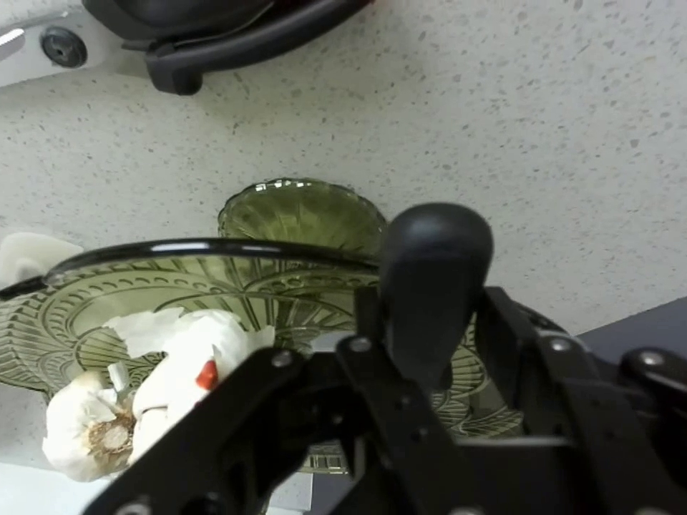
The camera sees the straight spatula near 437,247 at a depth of 5 inches.
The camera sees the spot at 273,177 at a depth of 12 inches.
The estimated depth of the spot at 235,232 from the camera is 14 inches.
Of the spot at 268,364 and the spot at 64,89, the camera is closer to the spot at 268,364.
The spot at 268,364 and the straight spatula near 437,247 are 2 inches apart.
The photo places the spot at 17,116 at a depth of 11 inches.
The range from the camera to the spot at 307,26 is 8 inches.
